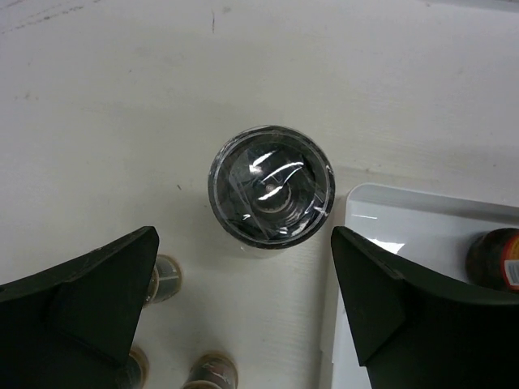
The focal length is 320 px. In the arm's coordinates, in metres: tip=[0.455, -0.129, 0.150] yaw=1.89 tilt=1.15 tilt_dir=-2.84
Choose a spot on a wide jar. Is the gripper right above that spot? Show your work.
Wide jar: at (272, 189)
Where the gripper would land: (243, 235)
Offset right in the image ≈ 0.014 m
Offset up in the image ≈ 0.022 m
Image right, in the arm's axes = (cos(yaw), sin(yaw)) = (cos(1.89), sin(1.89)) = (-0.314, 0.949)
Image up, in the arm's axes = (-sin(yaw), cos(yaw)) = (-0.949, -0.314)
Move = offset right * image right + offset up * image up = 0.014 * (-0.314, 0.949) + 0.022 * (-0.949, -0.314) = (-0.025, 0.006) m
Goal = tip + move = (0.455, -0.129) + (-0.025, 0.006) = (0.430, -0.123) m
Distance to move = sqrt((-0.025)^2 + 0.006^2) = 0.026 m
Lined up (within 0.02 m)? 0.026 >= 0.02, so no
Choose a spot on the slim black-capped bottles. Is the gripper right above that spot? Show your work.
Slim black-capped bottles: at (166, 278)
Where the gripper would land: (243, 235)
Offset right in the image ≈ -0.055 m
Offset up in the image ≈ -0.019 m
Image right, in the arm's axes = (cos(yaw), sin(yaw)) = (cos(1.89), sin(1.89)) = (-0.314, 0.949)
Image up, in the arm's axes = (-sin(yaw), cos(yaw)) = (-0.949, -0.314)
Move = offset right * image right + offset up * image up = -0.055 * (-0.314, 0.949) + (-0.019) * (-0.949, -0.314) = (0.035, -0.046) m
Goal = tip + move = (0.455, -0.129) + (0.035, -0.046) = (0.490, -0.175) m
Distance to move = sqrt(0.035^2 + (-0.046)^2) = 0.058 m
Lined up (within 0.02 m)? 0.058 >= 0.02, so no
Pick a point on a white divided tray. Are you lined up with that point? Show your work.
White divided tray: at (422, 235)
Where the gripper would land: (243, 235)
Offset right in the image ≈ 0.159 m
Offset up in the image ≈ 0.018 m
Image right, in the arm's axes = (cos(yaw), sin(yaw)) = (cos(1.89), sin(1.89)) = (-0.314, 0.949)
Image up, in the arm's axes = (-sin(yaw), cos(yaw)) = (-0.949, -0.314)
Move = offset right * image right + offset up * image up = 0.159 * (-0.314, 0.949) + 0.018 * (-0.949, -0.314) = (-0.067, 0.145) m
Goal = tip + move = (0.455, -0.129) + (-0.067, 0.145) = (0.388, 0.016) m
Distance to move = sqrt((-0.067)^2 + 0.145^2) = 0.160 m
Lined up (within 0.02 m)? 0.160 >= 0.02, so no
